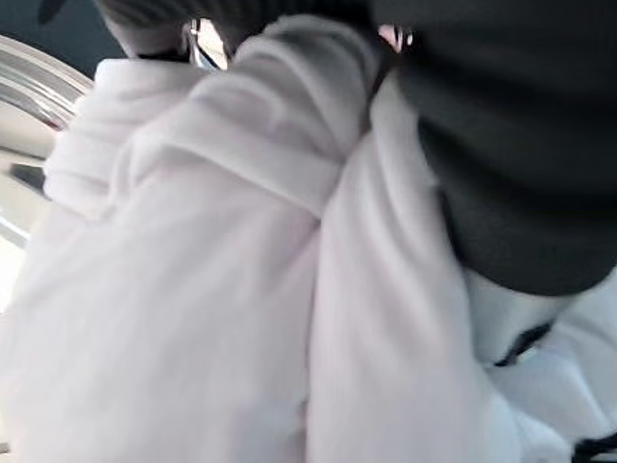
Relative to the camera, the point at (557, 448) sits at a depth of 8.5 cm.
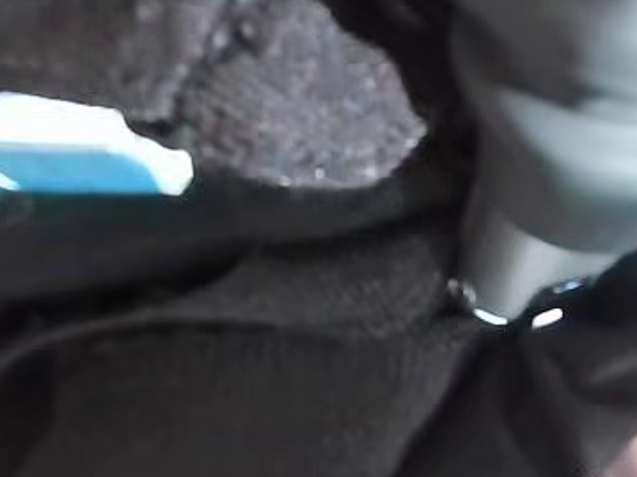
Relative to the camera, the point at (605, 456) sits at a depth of 9.6 cm.
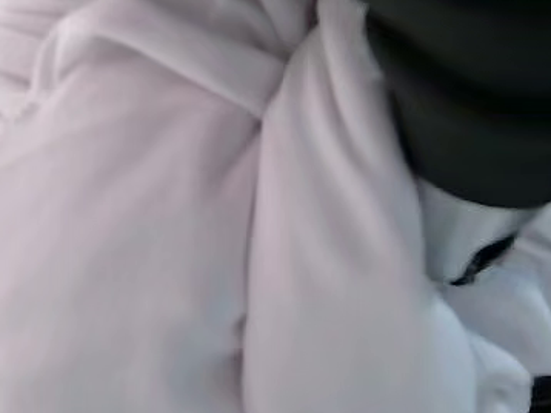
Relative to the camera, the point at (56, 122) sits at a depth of 8.3 cm.
